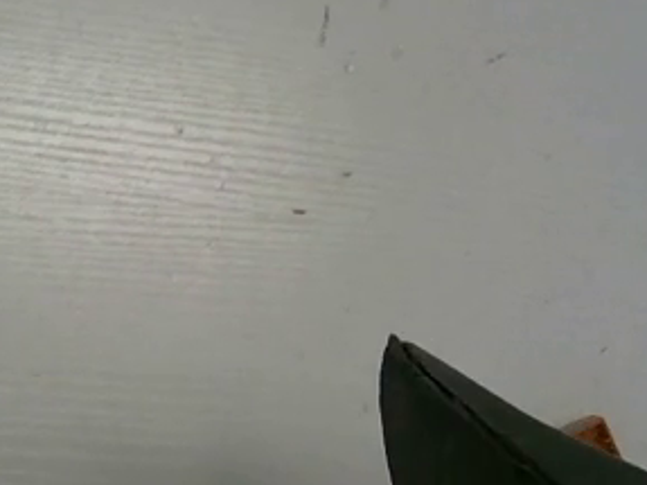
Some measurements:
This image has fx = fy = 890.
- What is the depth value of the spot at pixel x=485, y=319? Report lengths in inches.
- I'd say 13.0 inches.
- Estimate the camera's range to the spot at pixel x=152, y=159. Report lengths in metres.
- It's about 0.315 metres away.
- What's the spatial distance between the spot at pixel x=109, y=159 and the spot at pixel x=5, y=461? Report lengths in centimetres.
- Looks like 11.4 centimetres.
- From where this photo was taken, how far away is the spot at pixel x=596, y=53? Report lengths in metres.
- The camera is 0.345 metres from the spot at pixel x=596, y=53.
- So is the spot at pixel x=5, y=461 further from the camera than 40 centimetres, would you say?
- No
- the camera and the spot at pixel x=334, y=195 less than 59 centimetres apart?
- Yes
